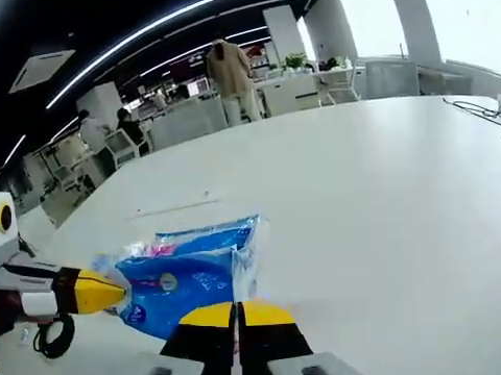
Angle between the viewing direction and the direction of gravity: 61 degrees
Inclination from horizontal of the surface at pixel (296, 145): 0 degrees
